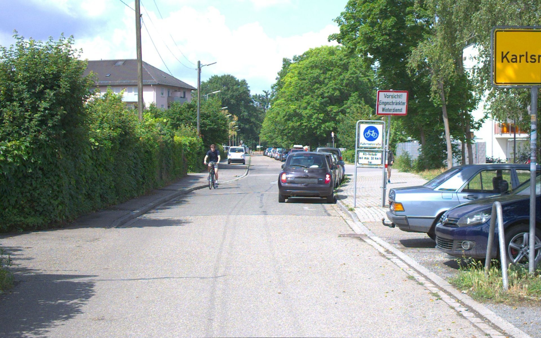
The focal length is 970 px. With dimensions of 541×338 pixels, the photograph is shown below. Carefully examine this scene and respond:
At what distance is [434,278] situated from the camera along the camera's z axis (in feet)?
38.7

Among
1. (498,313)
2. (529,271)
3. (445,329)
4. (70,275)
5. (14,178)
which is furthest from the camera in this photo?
(14,178)

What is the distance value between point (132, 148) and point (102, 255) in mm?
13336

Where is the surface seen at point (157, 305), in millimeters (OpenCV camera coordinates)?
(-1092, 1376, 9527)

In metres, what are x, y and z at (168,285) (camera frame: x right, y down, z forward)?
(-1.15, 1.35, 10.99)

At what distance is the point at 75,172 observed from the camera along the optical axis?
19254 millimetres

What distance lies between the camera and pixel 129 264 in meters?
12.9

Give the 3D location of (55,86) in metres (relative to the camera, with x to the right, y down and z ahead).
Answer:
(-4.00, -1.47, 18.07)

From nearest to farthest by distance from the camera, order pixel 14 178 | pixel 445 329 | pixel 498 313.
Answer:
pixel 445 329
pixel 498 313
pixel 14 178

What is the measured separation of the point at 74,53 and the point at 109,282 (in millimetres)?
8167

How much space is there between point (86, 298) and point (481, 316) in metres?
3.96

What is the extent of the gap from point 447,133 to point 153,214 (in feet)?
102

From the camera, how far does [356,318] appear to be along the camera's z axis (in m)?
9.02

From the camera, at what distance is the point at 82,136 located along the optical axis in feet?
63.1

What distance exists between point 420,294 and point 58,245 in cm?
683

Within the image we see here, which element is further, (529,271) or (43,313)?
(529,271)

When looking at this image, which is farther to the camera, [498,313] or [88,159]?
[88,159]

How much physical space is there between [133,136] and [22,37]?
8682mm

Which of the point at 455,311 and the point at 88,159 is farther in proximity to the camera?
the point at 88,159

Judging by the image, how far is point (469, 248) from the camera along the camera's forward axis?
40.4 ft

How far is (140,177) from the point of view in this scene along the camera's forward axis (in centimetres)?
2892

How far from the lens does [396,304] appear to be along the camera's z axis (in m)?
9.96

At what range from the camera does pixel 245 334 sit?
820 centimetres
